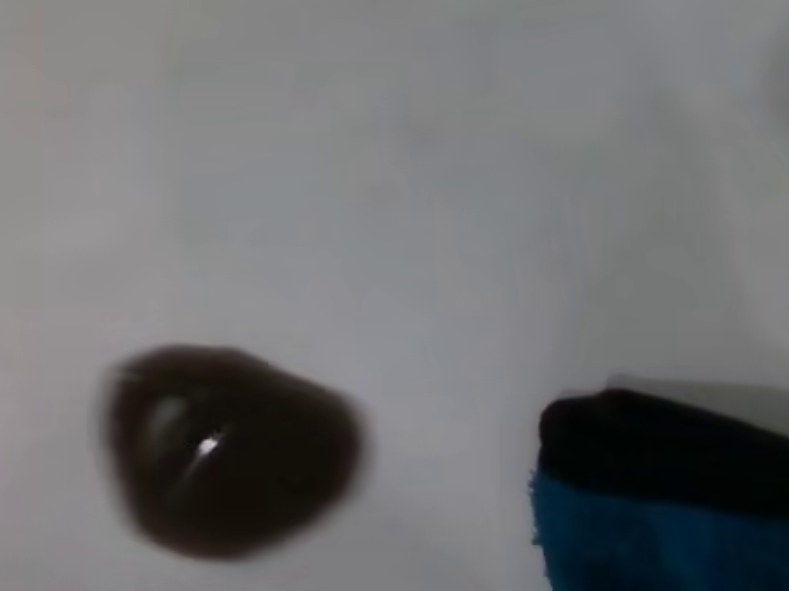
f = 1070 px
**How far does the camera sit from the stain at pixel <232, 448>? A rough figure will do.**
0.20 m

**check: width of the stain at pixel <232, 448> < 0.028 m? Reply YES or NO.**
NO

